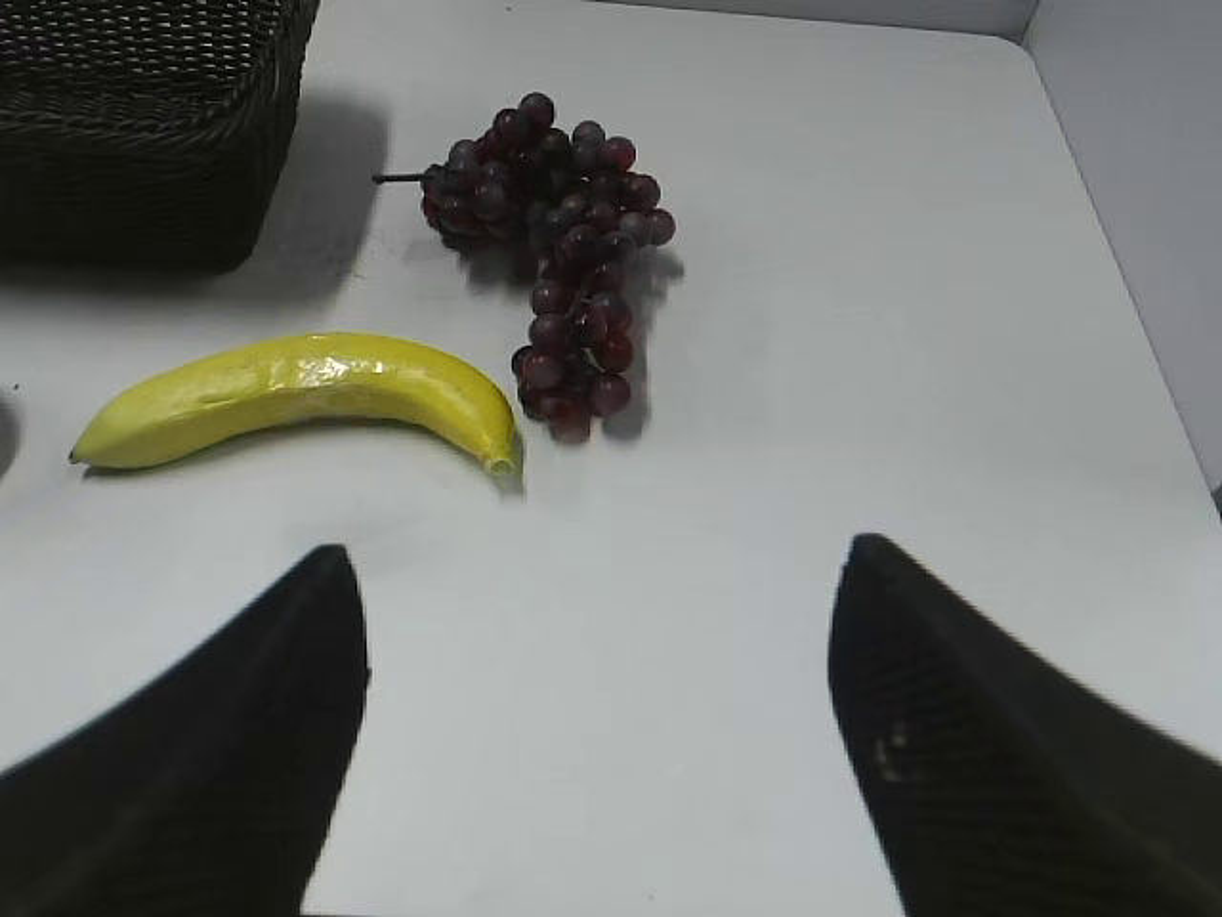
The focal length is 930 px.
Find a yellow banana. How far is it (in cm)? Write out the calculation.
Position in the image: (287, 381)
Edge pixels: (116, 398), (507, 404)
Size in the image = √((507 - 116)² + (404 - 398)²) = 391 px
Physical size ≈ 15.4 cm
Distance = focal length × physical size / size in the image = 930 × 15.4 / 391 = 36.6 cm
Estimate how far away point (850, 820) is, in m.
0.316
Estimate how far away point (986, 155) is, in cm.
55.7
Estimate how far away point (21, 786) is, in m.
0.070
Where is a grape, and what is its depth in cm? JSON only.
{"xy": [608, 390], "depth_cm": 39.3}
